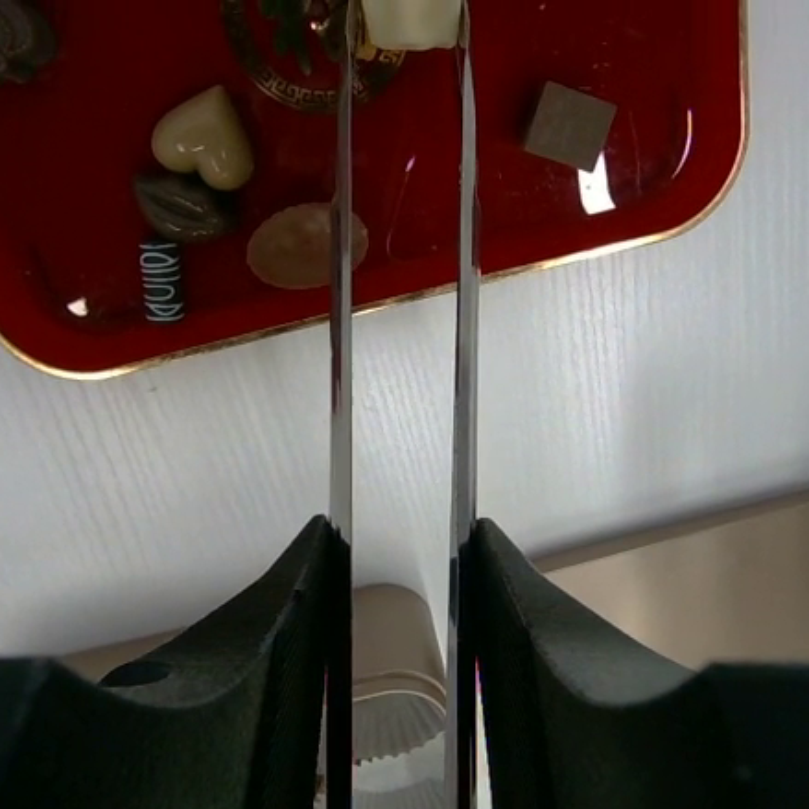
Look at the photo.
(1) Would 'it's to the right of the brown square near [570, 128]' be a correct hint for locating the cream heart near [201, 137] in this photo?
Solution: no
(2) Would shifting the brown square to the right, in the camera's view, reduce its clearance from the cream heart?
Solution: no
